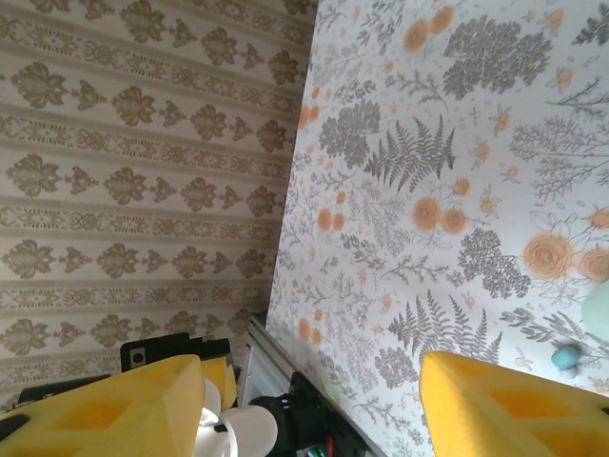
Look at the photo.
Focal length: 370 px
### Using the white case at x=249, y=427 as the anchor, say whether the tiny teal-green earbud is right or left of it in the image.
Right.

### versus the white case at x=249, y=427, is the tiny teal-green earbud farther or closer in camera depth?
Farther.

